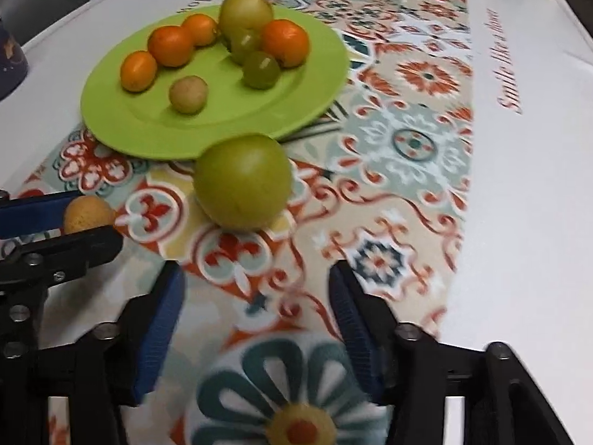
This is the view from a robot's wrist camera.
The large green fruit at column 244, row 179 is approximately 5 centimetres in width.
